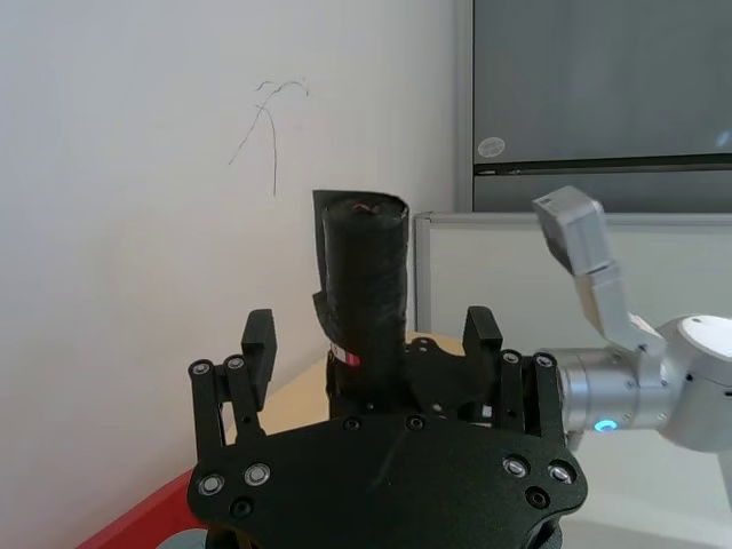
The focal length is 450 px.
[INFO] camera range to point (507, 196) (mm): 1194
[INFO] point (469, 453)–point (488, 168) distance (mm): 1183
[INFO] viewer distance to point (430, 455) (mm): 102
